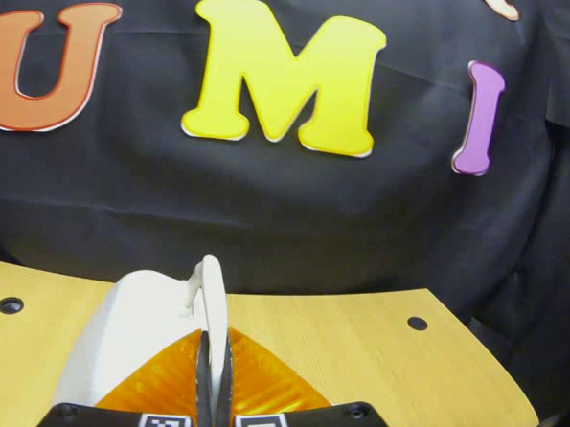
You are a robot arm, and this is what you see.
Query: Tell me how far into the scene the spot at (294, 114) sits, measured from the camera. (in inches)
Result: The camera is 19.2 inches from the spot at (294, 114).
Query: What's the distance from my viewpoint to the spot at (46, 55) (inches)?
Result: The spot at (46, 55) sits about 13.2 inches away.
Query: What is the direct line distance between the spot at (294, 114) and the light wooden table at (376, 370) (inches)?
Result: Around 20.5 inches, point to point.
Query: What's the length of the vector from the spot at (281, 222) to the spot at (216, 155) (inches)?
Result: About 7.0 inches, straight-line.
